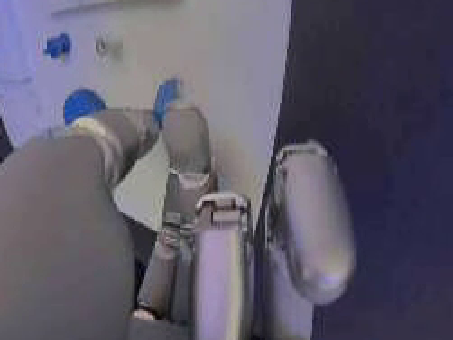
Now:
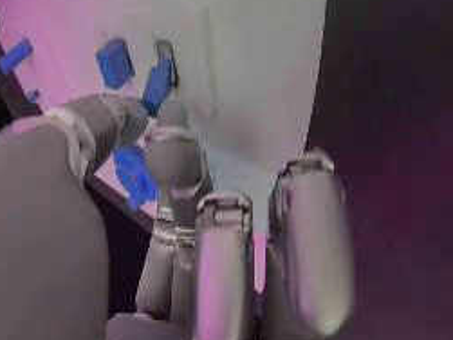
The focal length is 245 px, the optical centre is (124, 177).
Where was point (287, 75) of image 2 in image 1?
out of view
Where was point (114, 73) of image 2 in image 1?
out of view
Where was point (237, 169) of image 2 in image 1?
[213, 74]
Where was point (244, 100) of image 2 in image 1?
out of view
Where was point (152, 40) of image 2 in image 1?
out of view
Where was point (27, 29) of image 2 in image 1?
out of view
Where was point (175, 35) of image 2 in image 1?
out of view
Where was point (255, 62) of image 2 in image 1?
out of view
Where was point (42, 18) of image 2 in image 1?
out of view
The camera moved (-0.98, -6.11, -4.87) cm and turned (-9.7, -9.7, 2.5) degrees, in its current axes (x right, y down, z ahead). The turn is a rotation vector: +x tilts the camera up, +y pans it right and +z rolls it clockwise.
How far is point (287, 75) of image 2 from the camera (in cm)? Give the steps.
In image 1: out of view, so can't triangulate
Depth by eye ≈ 9.2 cm
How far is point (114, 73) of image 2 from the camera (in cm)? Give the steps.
In image 1: out of view, so can't triangulate
Depth by eye ≈ 14.7 cm
